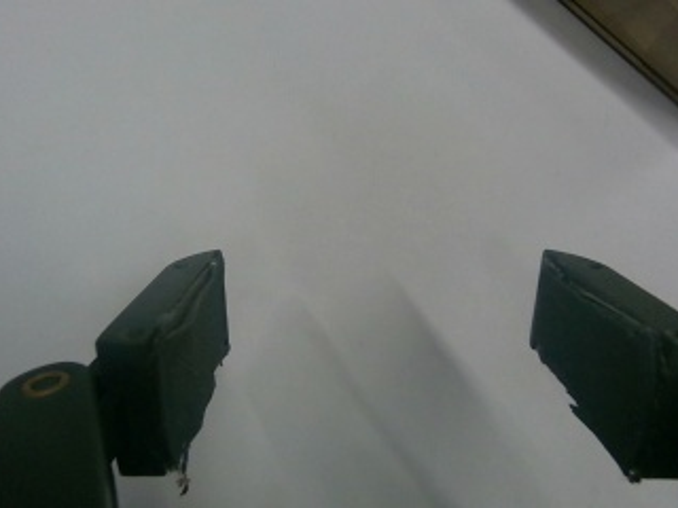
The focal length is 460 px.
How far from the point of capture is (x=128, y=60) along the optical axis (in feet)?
0.502

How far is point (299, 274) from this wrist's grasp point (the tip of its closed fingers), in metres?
0.030

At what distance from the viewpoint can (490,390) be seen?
132 mm

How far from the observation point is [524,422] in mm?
131

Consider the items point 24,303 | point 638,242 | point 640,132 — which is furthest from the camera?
point 640,132

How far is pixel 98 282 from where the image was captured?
12.3 centimetres

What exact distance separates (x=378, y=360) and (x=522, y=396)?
0.044 metres

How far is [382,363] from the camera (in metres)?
0.130

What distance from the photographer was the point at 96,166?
13.6cm

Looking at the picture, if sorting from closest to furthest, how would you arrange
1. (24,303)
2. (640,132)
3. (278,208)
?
(24,303) → (278,208) → (640,132)

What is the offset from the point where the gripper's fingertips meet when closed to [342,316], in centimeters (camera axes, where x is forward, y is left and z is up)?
(2.0, 0.8, -1.1)

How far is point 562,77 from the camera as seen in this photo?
18.8cm

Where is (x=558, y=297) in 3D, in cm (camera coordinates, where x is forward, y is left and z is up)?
(8.8, -4.2, -0.8)

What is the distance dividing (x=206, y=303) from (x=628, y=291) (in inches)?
2.92

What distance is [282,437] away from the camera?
118 millimetres

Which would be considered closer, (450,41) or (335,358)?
(335,358)

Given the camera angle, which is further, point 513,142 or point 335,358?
point 513,142

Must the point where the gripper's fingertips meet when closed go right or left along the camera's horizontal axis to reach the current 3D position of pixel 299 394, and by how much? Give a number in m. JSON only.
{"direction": "left", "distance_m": 0.020}

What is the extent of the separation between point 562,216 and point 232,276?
4.48 inches

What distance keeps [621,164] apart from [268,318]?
0.477 ft

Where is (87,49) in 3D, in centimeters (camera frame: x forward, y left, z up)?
(15.2, 8.3, 6.8)

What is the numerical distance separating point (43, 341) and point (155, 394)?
0.230 feet

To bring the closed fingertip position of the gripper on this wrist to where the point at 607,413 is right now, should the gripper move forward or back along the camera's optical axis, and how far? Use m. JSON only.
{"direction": "back", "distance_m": 0.038}

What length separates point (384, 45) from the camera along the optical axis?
0.178m

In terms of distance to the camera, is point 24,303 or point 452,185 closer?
point 24,303

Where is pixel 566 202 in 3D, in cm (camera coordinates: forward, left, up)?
(16.3, -8.1, 1.8)
